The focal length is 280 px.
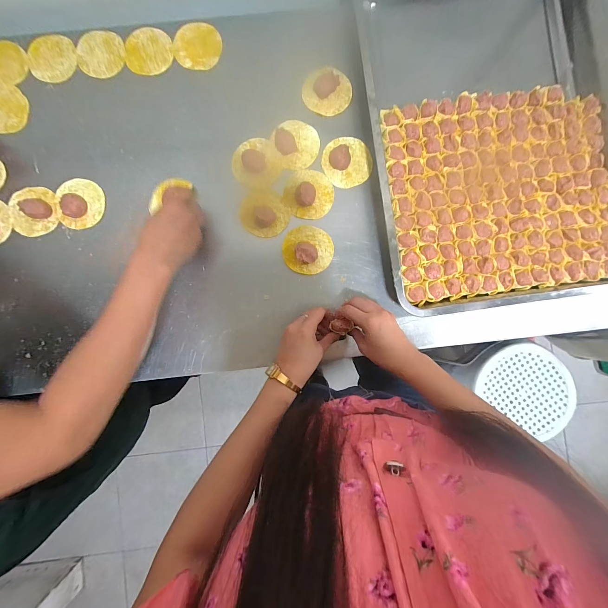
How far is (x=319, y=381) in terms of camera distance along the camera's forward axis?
1231mm

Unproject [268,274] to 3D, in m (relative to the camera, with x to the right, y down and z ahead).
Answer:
(-0.058, -0.049, 0.470)

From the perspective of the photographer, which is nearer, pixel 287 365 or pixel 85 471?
pixel 287 365

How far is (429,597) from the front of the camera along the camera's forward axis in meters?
0.141

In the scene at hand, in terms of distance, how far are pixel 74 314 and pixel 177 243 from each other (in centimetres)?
25.0

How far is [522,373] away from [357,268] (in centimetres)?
64.4

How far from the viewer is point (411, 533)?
6.76 inches

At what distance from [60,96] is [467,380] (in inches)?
42.38

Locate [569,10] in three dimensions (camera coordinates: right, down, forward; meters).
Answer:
(0.443, -0.490, 0.470)

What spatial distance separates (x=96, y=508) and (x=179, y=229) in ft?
5.302

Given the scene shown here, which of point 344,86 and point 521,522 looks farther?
point 344,86

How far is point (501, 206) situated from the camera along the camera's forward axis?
0.448 metres

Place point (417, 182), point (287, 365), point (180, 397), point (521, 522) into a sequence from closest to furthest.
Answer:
1. point (521, 522)
2. point (287, 365)
3. point (417, 182)
4. point (180, 397)

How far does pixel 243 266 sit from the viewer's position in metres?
0.467

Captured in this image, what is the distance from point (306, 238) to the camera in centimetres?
47.0

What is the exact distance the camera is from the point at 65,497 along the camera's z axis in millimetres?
454

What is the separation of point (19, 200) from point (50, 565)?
1567 millimetres

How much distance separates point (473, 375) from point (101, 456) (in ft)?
2.905

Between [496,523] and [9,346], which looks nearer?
[496,523]

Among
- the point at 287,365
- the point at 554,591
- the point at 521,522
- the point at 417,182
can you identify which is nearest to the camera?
the point at 554,591

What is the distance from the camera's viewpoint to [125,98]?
1.550 ft

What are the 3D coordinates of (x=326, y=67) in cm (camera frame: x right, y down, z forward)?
(3.7, -39.3, 46.8)

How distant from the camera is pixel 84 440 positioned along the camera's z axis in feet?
1.011
